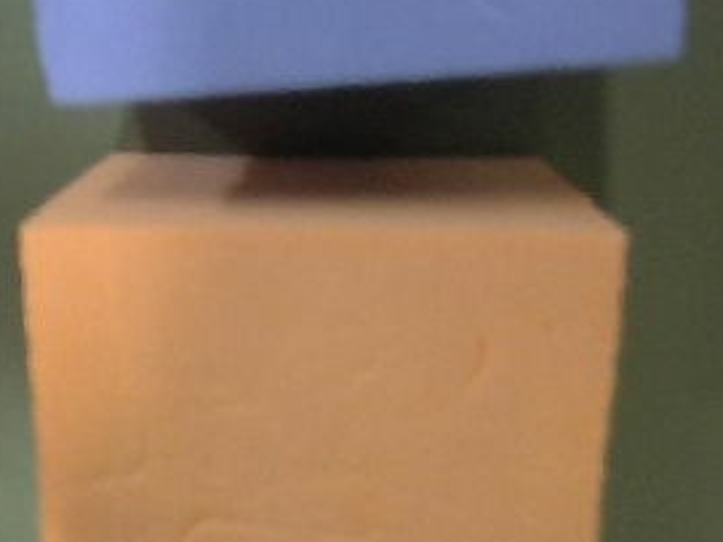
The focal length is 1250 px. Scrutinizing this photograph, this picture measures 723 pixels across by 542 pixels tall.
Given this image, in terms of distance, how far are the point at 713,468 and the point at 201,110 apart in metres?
0.097

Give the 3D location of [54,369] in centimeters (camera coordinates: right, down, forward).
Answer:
(-3.2, 1.0, 12.7)

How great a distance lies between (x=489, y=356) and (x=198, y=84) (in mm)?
40

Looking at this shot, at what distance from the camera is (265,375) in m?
0.128

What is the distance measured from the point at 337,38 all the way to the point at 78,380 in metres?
0.043

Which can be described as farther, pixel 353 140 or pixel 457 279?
pixel 353 140

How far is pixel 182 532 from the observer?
0.132m

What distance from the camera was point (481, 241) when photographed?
0.125 meters

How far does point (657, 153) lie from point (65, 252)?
97mm

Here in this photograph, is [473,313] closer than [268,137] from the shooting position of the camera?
Yes

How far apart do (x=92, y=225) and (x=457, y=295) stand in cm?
3.7

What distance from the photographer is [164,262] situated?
124 millimetres

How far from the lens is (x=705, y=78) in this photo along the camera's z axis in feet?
0.604

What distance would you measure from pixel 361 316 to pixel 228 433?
0.019 metres

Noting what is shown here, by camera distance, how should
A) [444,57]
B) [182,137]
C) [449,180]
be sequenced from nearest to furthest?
[444,57] → [449,180] → [182,137]

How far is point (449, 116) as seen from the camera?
7.25 inches

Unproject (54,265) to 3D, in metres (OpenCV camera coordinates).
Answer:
(-0.031, -0.001, 0.124)

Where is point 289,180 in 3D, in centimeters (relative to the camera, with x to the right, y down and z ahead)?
(-0.9, -1.1, 16.0)

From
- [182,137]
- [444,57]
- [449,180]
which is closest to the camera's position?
[444,57]

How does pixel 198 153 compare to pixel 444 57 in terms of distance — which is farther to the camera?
pixel 198 153

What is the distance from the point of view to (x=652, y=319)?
0.632 ft

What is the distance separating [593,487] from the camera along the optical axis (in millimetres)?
132

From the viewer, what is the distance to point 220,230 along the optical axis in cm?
12.4
